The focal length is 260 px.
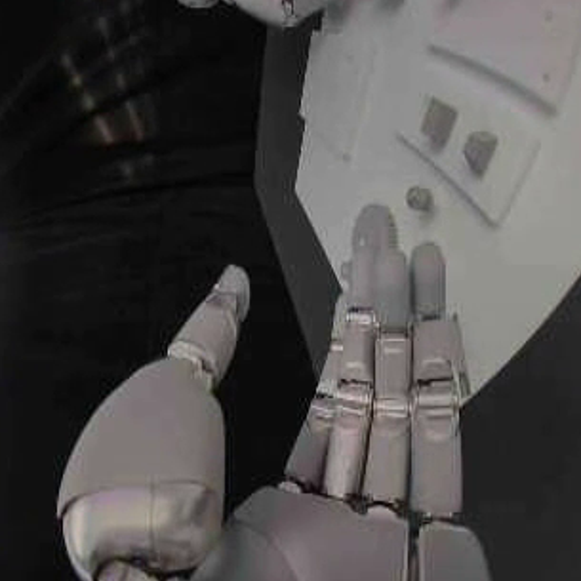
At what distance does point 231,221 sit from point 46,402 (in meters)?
0.993

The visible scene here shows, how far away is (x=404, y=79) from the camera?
185 millimetres

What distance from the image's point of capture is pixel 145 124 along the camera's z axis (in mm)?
1126

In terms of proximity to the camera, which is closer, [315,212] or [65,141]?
[315,212]

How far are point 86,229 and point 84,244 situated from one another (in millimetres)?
107

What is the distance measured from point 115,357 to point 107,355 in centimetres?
3.3

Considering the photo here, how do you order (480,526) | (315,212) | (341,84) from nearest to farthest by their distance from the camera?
(480,526) → (341,84) → (315,212)

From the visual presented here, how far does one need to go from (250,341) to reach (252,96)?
3.249 ft

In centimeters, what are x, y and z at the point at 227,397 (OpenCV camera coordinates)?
(-19.7, 26.5, 76.4)

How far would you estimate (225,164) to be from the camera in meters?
1.365

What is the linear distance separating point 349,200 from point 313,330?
20.4 centimetres

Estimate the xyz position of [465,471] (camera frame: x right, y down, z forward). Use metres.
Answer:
(0.135, 0.102, 0.149)

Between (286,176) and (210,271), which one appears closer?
(286,176)

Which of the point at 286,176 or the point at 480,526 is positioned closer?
the point at 480,526

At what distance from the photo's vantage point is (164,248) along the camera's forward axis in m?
1.066

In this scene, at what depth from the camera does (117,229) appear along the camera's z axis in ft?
3.579

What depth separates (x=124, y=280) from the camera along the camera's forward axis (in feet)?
3.052

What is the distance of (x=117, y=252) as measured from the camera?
101.0 cm

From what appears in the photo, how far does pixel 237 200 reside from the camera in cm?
134.3

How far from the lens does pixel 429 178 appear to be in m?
0.179

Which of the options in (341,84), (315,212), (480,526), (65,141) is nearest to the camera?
(480,526)

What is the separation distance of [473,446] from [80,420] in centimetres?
93.0

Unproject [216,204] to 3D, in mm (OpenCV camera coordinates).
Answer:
(-377, -361, 1293)
